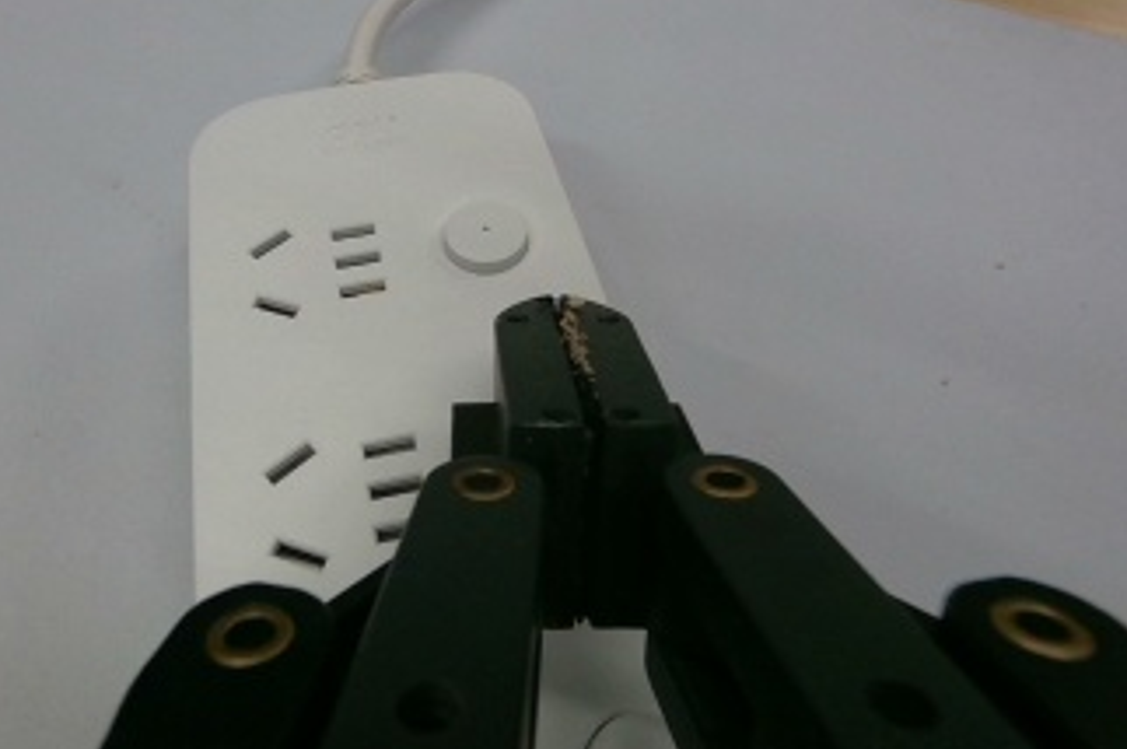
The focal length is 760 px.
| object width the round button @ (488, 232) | 1.5 centimetres |
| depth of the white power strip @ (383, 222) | 13.4 centimetres |
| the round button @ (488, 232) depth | 13.1 centimetres |
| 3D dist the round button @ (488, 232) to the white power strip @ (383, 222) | 1.9 centimetres |
